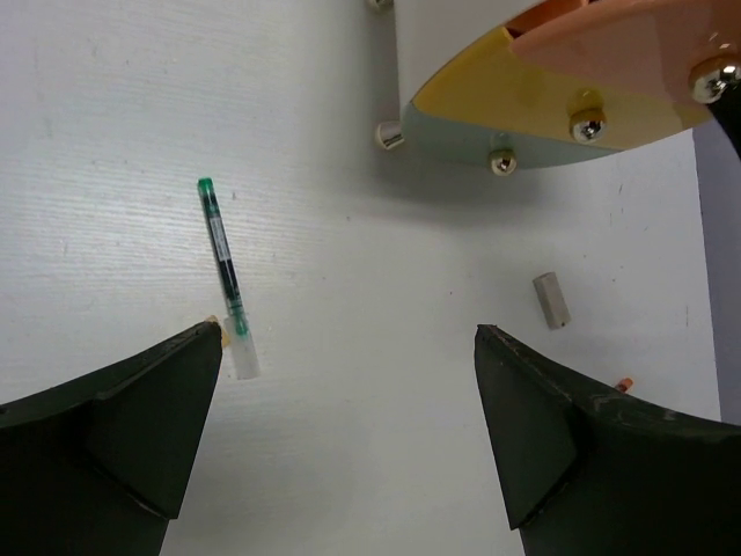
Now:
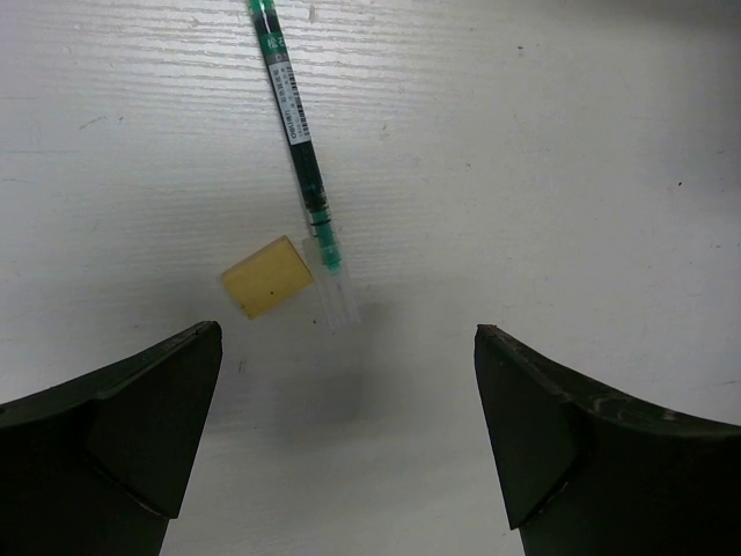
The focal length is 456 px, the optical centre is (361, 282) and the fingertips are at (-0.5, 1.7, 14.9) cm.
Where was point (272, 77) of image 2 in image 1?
[211, 225]
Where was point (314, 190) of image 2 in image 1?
[232, 287]
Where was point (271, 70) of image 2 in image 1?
[210, 221]
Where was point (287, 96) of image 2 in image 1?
[219, 235]
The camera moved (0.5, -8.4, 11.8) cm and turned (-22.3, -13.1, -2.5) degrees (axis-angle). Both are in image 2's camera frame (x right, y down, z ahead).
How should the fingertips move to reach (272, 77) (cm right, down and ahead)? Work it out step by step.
Match in image 1: (211, 225)
Lens distortion: small
Corrected for the turn = (211, 225) rotated by (22.3, 13.1, 2.5) degrees = (316, 27)
Disparity in y = 27 - 77 = -50 px
Pixels from centre = 27 - 282 = -255 px
Depth = (focal length × move down - pixels from centre × move ahead) / disparity = (456 × (-8.4) - (-255) × 11.8) / (-50) = (-3830.4 - (-3009)) / (-50) = -821.4 / (-50) = 16.4 cm
Right of the camera = (x - centre x) × depth / focal length = (272 - 361) × 16.4 / 456 = -3.2 cm
Down from the camera = (y - centre y) × depth / focal length = (77 - 282) × 16.4 / 456 = -7.4 cm
From the fingertips = (right, down, depth) - fingertips = (-3.2, -7.4, 16.4) - (-0.5, 1.7, 14.9) = (-2.7, -9.1, 1.5) cm
Between the fingers? no
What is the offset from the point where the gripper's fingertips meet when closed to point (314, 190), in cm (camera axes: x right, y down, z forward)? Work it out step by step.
Match in image 1: (232, 287)
Lens distortion: small
Corrected for the turn = (232, 287) rotated by (22.3, 13.1, 2.5) degrees = (339, 100)
Disparity in y = 100 - 190 = -90 px
Pixels from centre = 100 - 282 = -182 px
Depth = (focal length × move down - pixels from centre × move ahead) / disparity = (456 × (-8.4) - (-182) × 11.8) / (-90) = (-3830.4 - (-2147.6)) / (-90) = -1682.8 / (-90) = 18.7 cm
Right of the camera = (x - centre x) × depth / focal length = (314 - 361) × 18.7 / 456 = -1.9 cm
Down from the camera = (y - centre y) × depth / focal length = (190 - 282) × 18.7 / 456 = -3.8 cm
From the fingertips = (right, down, depth) - fingertips = (-1.9, -3.8, 18.7) - (-0.5, 1.7, 14.9) = (-1.4, -5.5, 3.8) cm
Between the fingers? no
